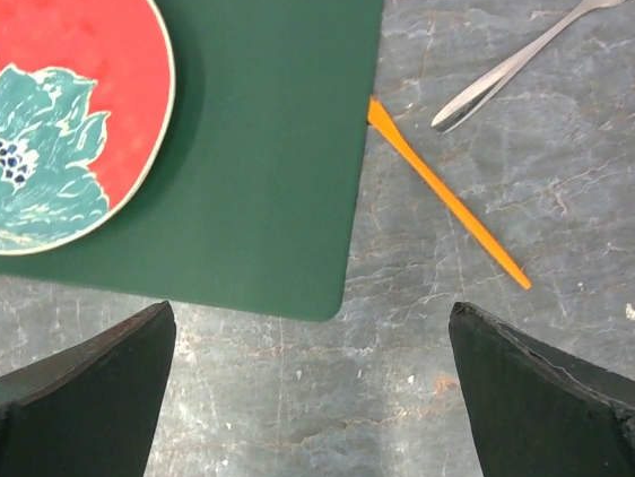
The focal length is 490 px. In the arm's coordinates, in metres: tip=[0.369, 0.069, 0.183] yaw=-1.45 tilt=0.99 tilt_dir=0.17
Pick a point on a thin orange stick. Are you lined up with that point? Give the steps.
Thin orange stick: pixel (380, 120)
Going straight down, the gripper lands at: (334, 309)
Error right in the picture ~ 0.030 m
Error up in the picture ~ 0.124 m
Picture right, in the arm's axes = (cos(yaw), sin(yaw)) = (cos(-1.45), sin(-1.45)) = (0.121, -0.993)
Picture up, in the arm's axes = (-sin(yaw), cos(yaw)) = (0.993, 0.121)
Move = error right * picture right + error up * picture up = 0.030 * (0.121, -0.993) + 0.124 * (0.993, 0.121) = (0.127, -0.015) m
Target = tip + move = (0.369, 0.069) + (0.127, -0.015) = (0.496, 0.054) m
Distance to move = sqrt(0.127**2 + (-0.015)**2) = 0.128 m
Lined up (within 0.02 m)? 0.128 >= 0.02, so no
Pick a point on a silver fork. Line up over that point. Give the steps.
Silver fork: pixel (446, 121)
Going straight down, the gripper lands at: (334, 309)
Error right in the picture ~ 0.074 m
Error up in the picture ~ 0.123 m
Picture right, in the arm's axes = (cos(yaw), sin(yaw)) = (cos(-1.45), sin(-1.45)) = (0.121, -0.993)
Picture up, in the arm's axes = (-sin(yaw), cos(yaw)) = (0.993, 0.121)
Move = error right * picture right + error up * picture up = 0.074 * (0.121, -0.993) + 0.123 * (0.993, 0.121) = (0.131, -0.059) m
Target = tip + move = (0.369, 0.069) + (0.131, -0.059) = (0.500, 0.010) m
Distance to move = sqrt(0.131**2 + (-0.059)**2) = 0.144 m
Lined up before the move (within 0.02 m)? 0.144 >= 0.02, so no
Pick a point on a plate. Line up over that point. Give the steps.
Plate: pixel (20, 72)
Going straight down, the gripper lands at: (334, 309)
Error right in the picture ~ -0.217 m
Error up in the picture ~ 0.162 m
Picture right, in the arm's axes = (cos(yaw), sin(yaw)) = (cos(-1.45), sin(-1.45)) = (0.121, -0.993)
Picture up, in the arm's axes = (-sin(yaw), cos(yaw)) = (0.993, 0.121)
Move = error right * picture right + error up * picture up = -0.217 * (0.121, -0.993) + 0.162 * (0.993, 0.121) = (0.135, 0.235) m
Target = tip + move = (0.369, 0.069) + (0.135, 0.235) = (0.504, 0.304) m
Distance to move = sqrt(0.135**2 + 0.235**2) = 0.271 m
Lined up before the move (within 0.02 m)? 0.271 >= 0.02, so no
